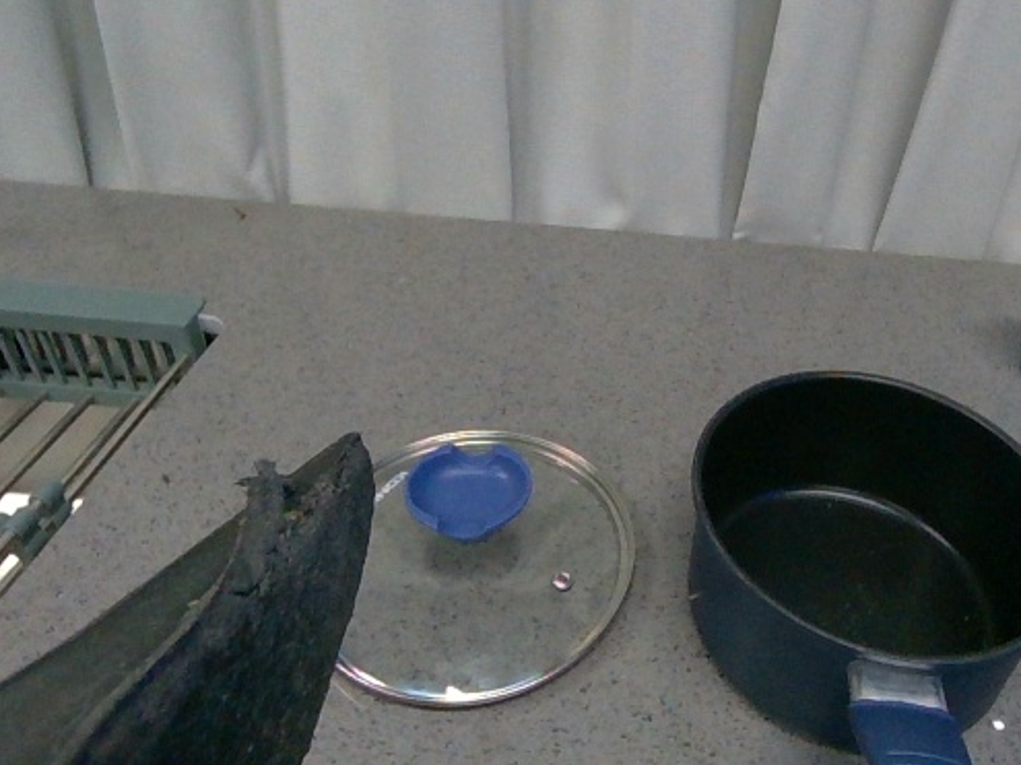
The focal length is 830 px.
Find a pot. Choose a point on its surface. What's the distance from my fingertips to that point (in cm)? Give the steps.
Where the fingertips would meet: at (718, 463), depth ~ 10.2 cm
Pot: at (879, 557), depth ~ 43.3 cm
Ahead = object depth - fingertip depth = 43.3 - 10.2 = 33.1 cm
Right of the fingertips ~ 11.9 cm
Down from the fingertips ~ 11.0 cm
Total distance = sqrt(ahead**2 + right**2 + down**2) = sqrt(33.1**2 + 11.9**2 + 11.0**2) = 36.9 cm
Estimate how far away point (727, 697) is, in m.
0.368
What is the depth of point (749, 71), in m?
0.659
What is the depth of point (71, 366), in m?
0.618
